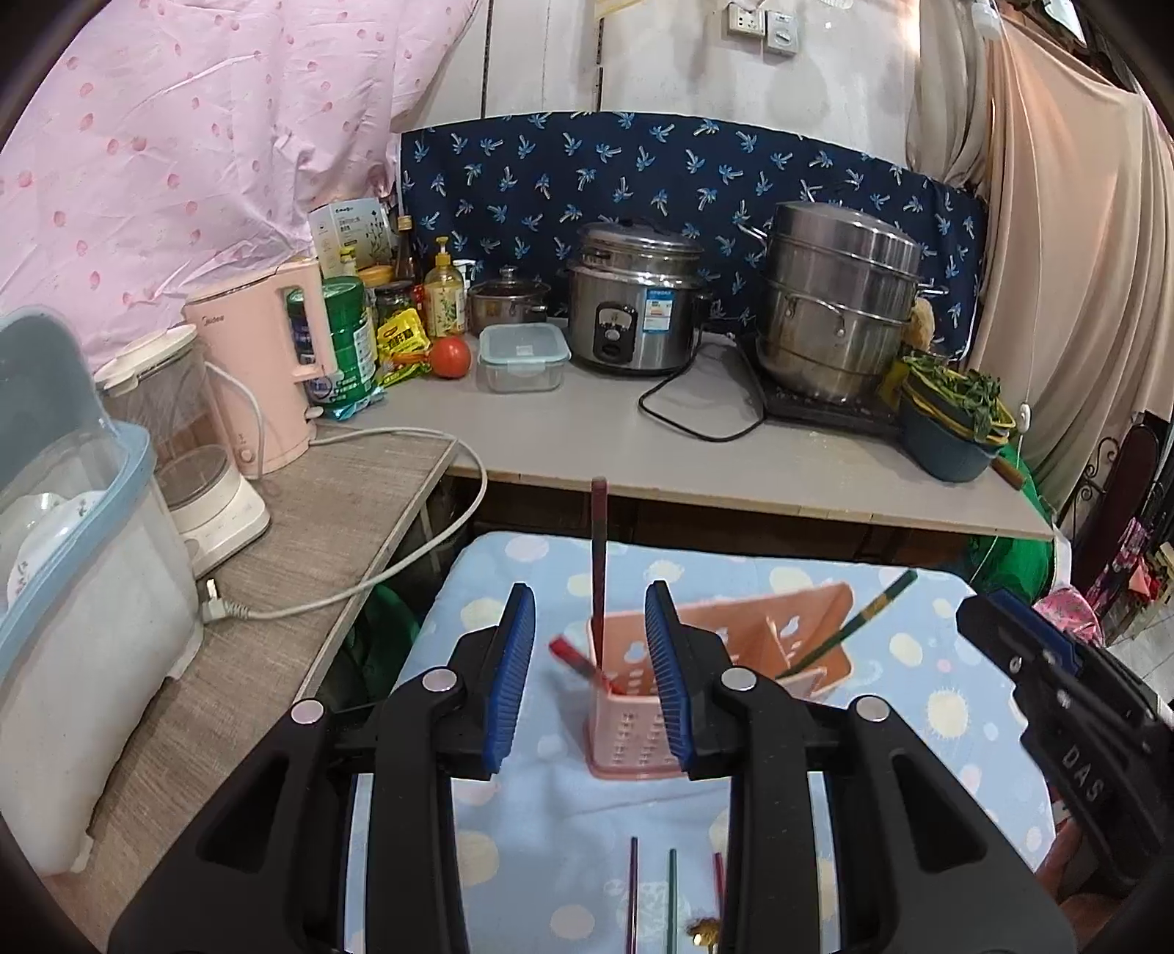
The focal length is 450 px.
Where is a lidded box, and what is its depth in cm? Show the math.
Position in the image: (523, 357)
Endpoints: (475, 361), (570, 355)
Size in pixels = sqrt((570 - 475)**2 + (361 - 355)**2) = 95 px
Real size ~ 15.3 cm
Depth = focal length * real size / size in pixels = 450 * 15.3 / 95 = 72.5 cm
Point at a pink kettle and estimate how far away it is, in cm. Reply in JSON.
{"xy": [261, 368], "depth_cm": 42.1}
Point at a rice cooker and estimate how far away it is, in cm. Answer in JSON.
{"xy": [635, 298], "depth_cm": 70.4}
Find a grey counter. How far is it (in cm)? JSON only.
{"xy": [661, 441], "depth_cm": 63.8}
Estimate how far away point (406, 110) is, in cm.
72.7
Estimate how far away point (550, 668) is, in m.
0.381
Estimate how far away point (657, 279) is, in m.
0.697
